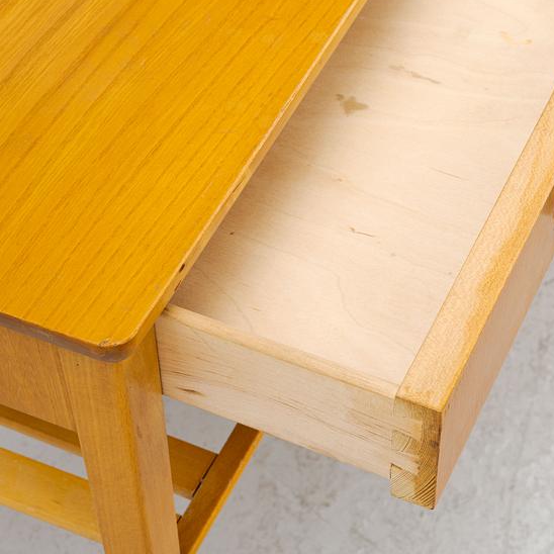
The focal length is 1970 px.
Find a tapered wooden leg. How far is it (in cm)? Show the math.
Pixel: (125, 449)
Edge pixels: (107, 362), (144, 552)
Apparent size = sqrt((144 - 107)^2 + (552 - 362)^2) = 194 px
Real size ≈ 8.9 cm
Distance = focal length * real size / apparent size = 1970 * 8.9 / 194 = 90.4 cm
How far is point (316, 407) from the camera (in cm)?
87.6
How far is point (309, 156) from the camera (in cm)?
101.8
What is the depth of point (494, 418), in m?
1.277
